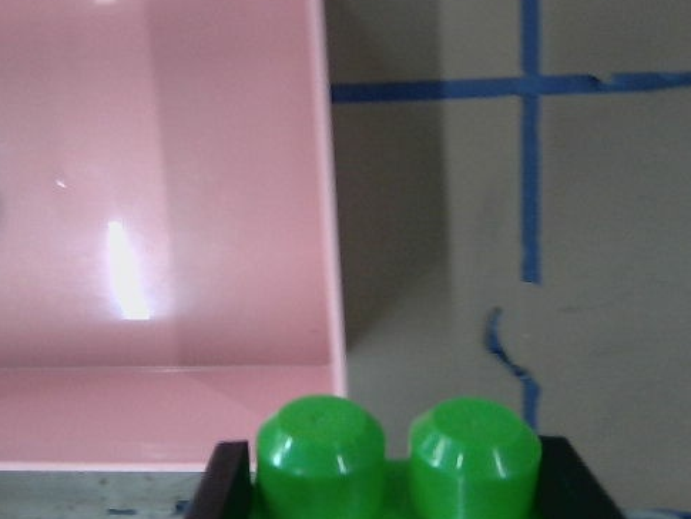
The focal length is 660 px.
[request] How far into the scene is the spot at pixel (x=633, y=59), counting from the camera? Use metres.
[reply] 0.332 m.
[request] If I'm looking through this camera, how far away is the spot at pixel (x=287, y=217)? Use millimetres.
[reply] 358 mm.
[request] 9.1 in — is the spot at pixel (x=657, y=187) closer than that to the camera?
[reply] No.
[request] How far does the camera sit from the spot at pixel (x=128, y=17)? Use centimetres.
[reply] 34.4 cm.
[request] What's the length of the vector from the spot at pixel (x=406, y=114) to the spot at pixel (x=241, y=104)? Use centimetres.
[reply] 8.8 cm.
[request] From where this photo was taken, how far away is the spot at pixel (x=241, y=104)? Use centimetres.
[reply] 34.8 cm.
